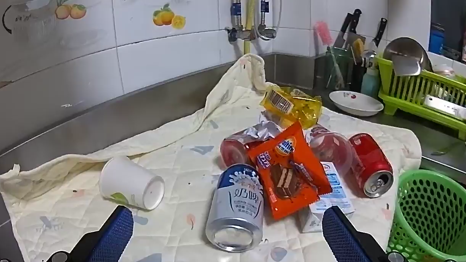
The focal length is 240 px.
Locate the paper cup with one point.
=> x=130, y=180
Give a pixel on a glossy orange wrapper, and its distance along the optical axis in m.
=> x=288, y=177, 0.295 m
More than 0.028 m wide: is that true of the silver can near x=235, y=214? Yes or no?
=> Yes
